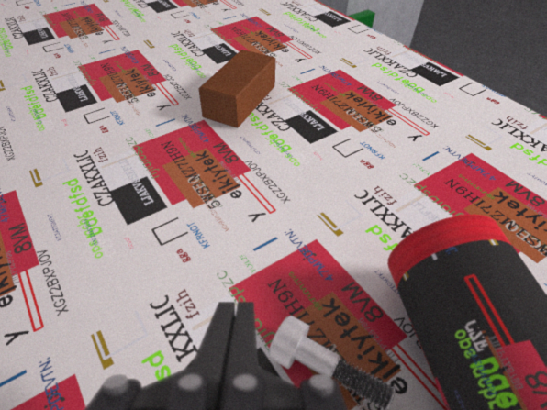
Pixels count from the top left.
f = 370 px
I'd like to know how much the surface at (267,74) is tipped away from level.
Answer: 89°
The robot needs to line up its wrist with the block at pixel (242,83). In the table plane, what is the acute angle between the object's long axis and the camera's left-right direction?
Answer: 65°
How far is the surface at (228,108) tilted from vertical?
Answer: 0°
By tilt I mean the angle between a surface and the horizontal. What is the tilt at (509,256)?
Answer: 22°
